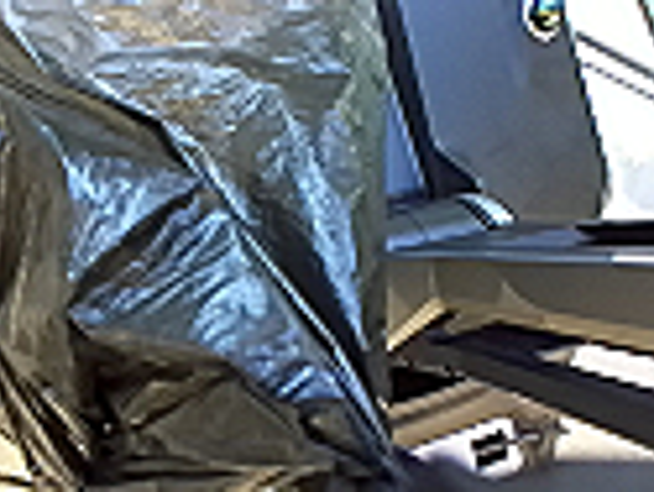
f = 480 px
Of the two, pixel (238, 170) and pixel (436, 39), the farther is pixel (436, 39).
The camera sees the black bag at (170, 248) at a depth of 12.8 centimetres.
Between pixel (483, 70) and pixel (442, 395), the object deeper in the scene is pixel (483, 70).
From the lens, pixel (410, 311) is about 28.3 centimetres away.
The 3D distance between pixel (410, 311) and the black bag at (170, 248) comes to 18.4 centimetres.
